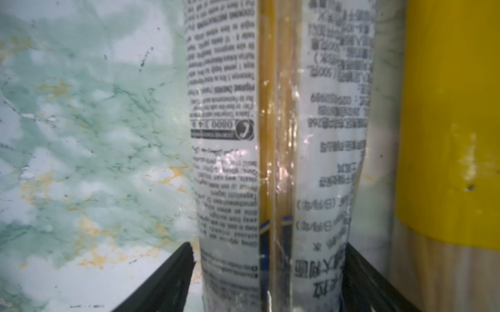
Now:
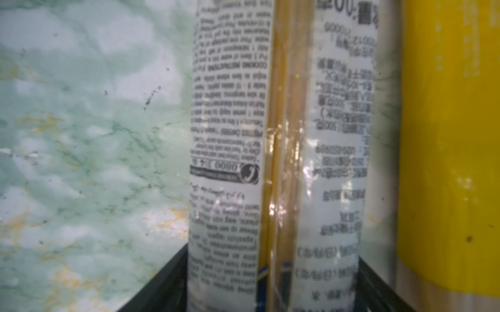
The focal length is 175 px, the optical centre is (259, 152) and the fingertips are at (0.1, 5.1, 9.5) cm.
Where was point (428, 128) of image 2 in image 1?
[428, 71]
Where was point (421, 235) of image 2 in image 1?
[417, 188]
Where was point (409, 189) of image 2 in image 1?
[406, 142]
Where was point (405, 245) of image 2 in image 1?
[402, 201]
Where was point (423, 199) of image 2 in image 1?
[420, 150]
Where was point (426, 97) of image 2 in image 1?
[427, 35]
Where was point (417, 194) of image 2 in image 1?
[414, 145]
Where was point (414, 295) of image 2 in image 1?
[408, 251]
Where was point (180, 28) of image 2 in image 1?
out of view
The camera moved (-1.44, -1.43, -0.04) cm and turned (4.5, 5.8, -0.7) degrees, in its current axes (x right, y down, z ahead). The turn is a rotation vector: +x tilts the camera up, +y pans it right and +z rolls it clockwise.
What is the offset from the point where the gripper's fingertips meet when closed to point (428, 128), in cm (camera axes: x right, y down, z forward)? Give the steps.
In image 1: (428, 71)
Lens distortion: small, but non-square pixels can throw off triangulation
Depth ≈ 7.8 cm
Right of the camera = (x − centre x) × depth ÷ focal length = (428 − 259) × 7.8 ÷ 175 = 7.5 cm
Down from the camera = (y − centre y) × depth ÷ focal length = (128 − 152) × 7.8 ÷ 175 = -1.1 cm
Offset = (right, down, depth) − fingertips = (7.5, -1.1, 7.8) − (0.1, 5.1, 9.5) = (7.4, -6.2, -1.7) cm
Between the fingers? no
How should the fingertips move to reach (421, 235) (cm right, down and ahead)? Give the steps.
In image 1: (417, 188)
Lens distortion: small
Without the rotation = (417, 188) rotated by (-4.5, -5.8, 0.7) degrees = (389, 201)
Parallax in y = 201 − 235 = -34 px
Pixels from centre = 201 − 152 = 49 px
Depth = (focal length × move down − pixels from centre × move ahead) ÷ parallax = (175 × (-1.43) − 49 × (-0.04)) ÷ (-34) = (-250.25 − (-1.96)) ÷ (-34) = -248.29 ÷ (-34) = 7.3 cm
Right of the camera ≈ 6.8 cm
Down from the camera ≈ 3.2 cm
Offset = (right, down, depth) − fingertips = (6.8, 3.2, 7.3) − (0.1, 5.1, 9.5) = (6.7, -1.9, -2.2) cm
Between the fingers? no
